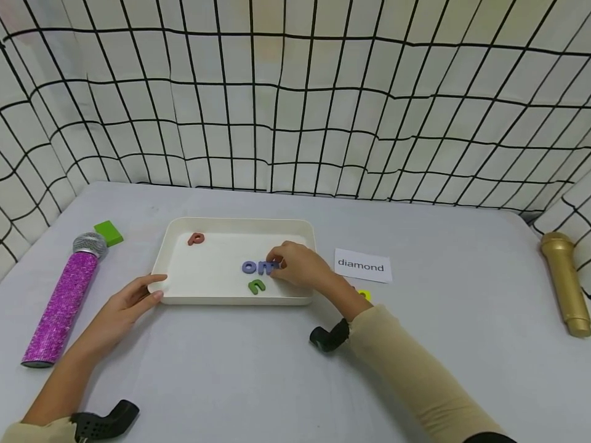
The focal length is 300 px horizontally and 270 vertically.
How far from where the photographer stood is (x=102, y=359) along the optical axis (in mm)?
366

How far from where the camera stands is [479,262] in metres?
0.585

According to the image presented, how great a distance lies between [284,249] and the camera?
46.9cm

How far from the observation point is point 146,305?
40.5 cm

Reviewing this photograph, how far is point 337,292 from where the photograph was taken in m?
0.415

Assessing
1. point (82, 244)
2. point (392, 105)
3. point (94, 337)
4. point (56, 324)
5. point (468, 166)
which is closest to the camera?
point (94, 337)

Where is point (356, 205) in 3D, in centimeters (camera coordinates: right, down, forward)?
(13.7, -4.0, 68.9)

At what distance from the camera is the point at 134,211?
600 mm

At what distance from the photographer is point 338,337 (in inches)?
16.32

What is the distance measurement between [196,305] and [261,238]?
0.188 meters

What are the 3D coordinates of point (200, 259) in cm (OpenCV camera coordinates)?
(-17.2, 7.5, 52.9)

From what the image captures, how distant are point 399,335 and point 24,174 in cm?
63.9

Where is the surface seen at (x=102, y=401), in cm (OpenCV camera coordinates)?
(-23.6, 24.5, 35.2)

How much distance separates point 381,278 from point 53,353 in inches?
19.95

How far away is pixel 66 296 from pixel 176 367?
19.6cm

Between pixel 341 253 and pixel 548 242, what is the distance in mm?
402

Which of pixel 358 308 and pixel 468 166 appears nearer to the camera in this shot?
pixel 358 308

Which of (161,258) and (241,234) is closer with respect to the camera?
(161,258)

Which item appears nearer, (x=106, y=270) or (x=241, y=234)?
(x=106, y=270)

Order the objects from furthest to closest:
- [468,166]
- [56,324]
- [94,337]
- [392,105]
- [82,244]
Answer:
[468,166], [392,105], [82,244], [56,324], [94,337]

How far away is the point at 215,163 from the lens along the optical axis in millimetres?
661

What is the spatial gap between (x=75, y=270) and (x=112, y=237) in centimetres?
10.2

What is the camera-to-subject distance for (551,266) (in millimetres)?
597
